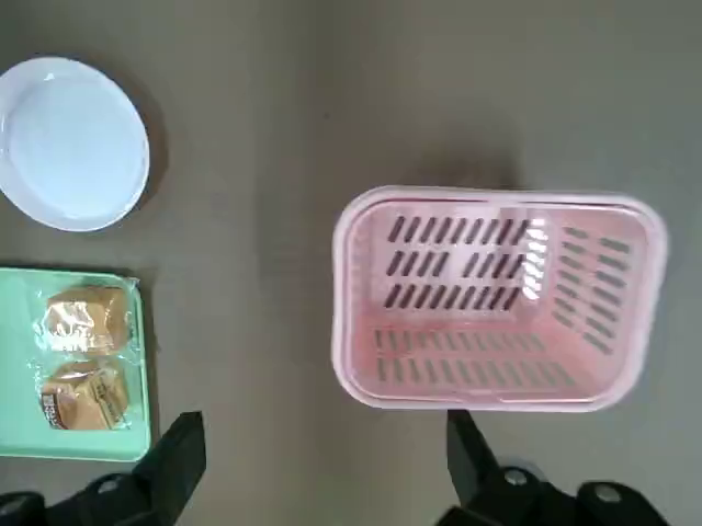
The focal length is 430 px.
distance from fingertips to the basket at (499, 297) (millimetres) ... 409
